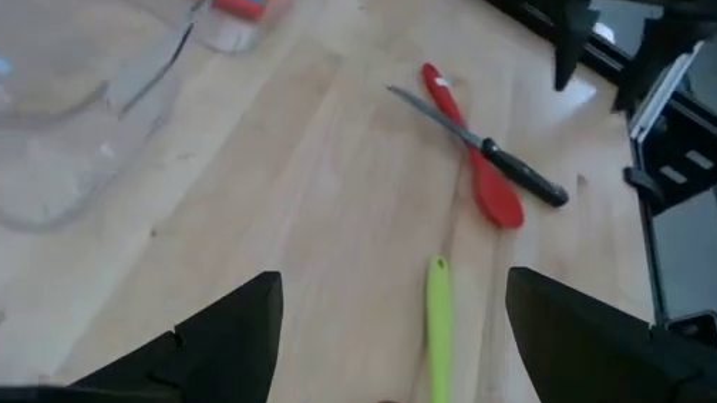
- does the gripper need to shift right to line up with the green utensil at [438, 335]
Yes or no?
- yes
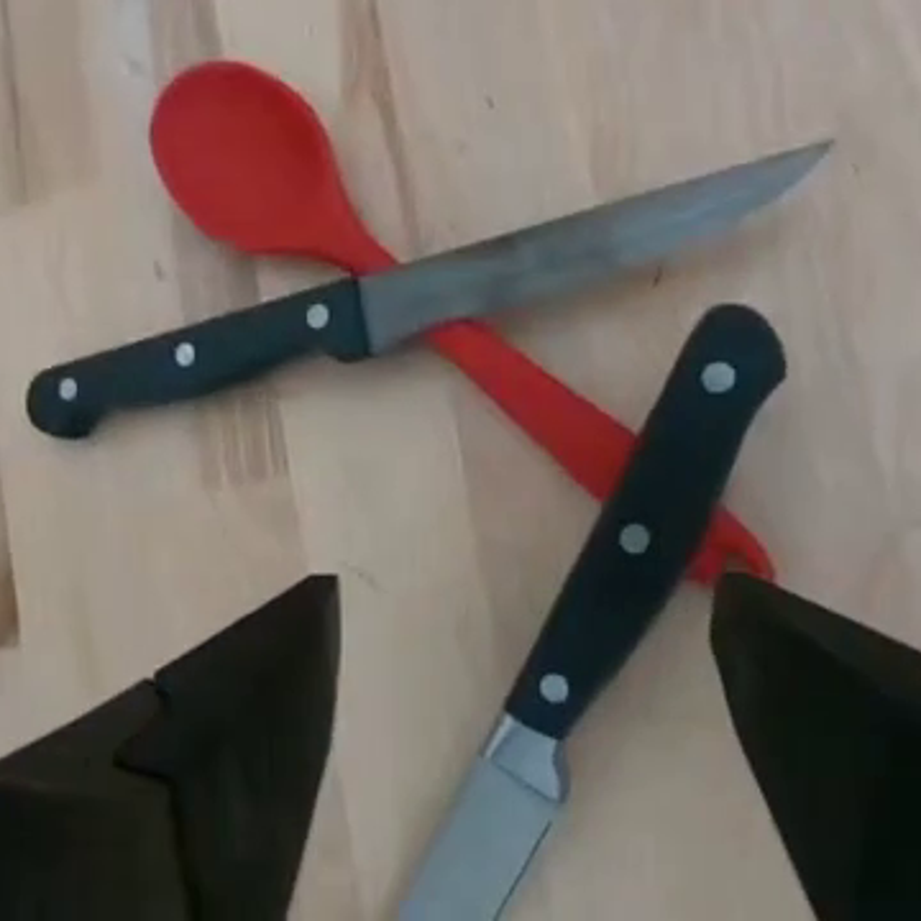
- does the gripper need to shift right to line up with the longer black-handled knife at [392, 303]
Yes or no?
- no
